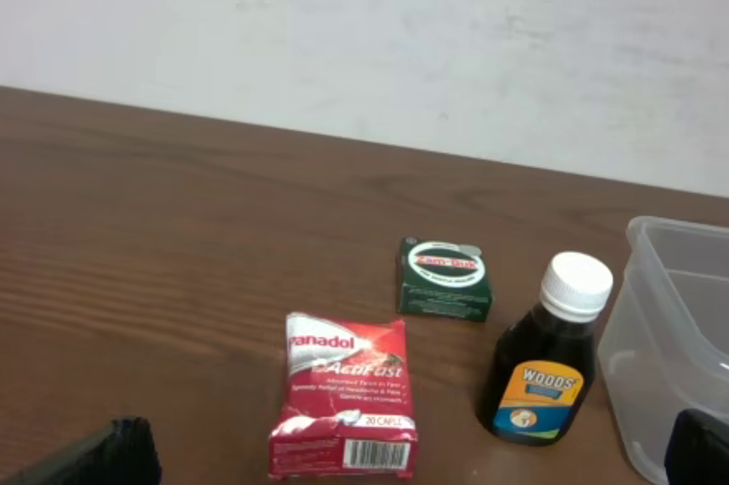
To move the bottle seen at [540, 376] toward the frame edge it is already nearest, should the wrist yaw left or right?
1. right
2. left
2
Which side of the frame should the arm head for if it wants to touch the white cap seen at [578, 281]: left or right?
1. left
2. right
2
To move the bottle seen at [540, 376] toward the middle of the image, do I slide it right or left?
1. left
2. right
1
